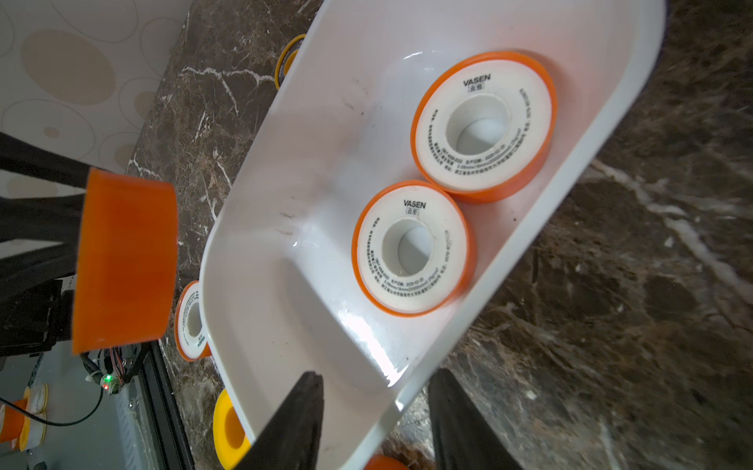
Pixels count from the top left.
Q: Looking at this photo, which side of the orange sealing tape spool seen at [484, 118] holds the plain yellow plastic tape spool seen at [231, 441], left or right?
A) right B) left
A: B
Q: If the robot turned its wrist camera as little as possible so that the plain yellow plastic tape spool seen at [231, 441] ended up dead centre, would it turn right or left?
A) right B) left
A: B
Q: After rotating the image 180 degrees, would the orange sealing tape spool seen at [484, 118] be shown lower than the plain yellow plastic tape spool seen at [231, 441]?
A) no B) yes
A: B
